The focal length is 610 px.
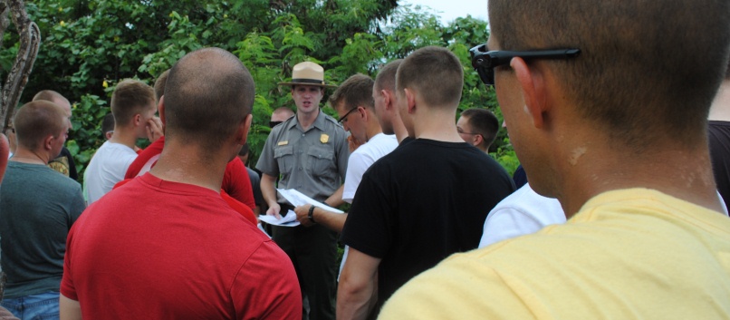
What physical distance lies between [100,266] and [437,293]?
5.20 feet

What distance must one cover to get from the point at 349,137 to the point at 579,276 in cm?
530

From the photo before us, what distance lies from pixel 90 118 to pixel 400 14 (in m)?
4.95

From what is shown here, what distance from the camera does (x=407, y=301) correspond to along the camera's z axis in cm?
70

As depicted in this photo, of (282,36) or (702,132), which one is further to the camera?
(282,36)

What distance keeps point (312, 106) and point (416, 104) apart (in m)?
3.19

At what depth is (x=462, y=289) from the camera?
2.23 feet

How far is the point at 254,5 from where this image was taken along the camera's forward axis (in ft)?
29.6

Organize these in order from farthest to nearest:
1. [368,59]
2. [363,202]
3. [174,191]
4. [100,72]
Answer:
[100,72] > [368,59] > [363,202] > [174,191]

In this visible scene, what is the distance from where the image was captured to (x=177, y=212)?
1968mm

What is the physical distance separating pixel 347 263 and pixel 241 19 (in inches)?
273

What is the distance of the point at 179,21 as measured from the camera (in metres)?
9.54

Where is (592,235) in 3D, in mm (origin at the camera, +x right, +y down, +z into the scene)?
(271, 89, 730)

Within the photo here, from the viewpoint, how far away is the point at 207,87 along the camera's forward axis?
215cm

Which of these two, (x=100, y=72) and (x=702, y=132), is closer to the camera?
(x=702, y=132)

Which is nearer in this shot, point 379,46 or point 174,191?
point 174,191

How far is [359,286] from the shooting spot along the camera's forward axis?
10.0 ft

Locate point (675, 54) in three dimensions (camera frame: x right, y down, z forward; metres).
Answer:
(0.45, -0.15, 0.90)

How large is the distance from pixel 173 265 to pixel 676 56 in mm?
1522

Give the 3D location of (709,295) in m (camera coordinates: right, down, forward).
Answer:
(0.40, 0.16, 0.71)

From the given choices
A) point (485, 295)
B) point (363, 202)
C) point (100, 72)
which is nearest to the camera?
point (485, 295)

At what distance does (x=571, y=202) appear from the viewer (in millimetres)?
1016

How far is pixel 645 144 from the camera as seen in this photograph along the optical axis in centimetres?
92
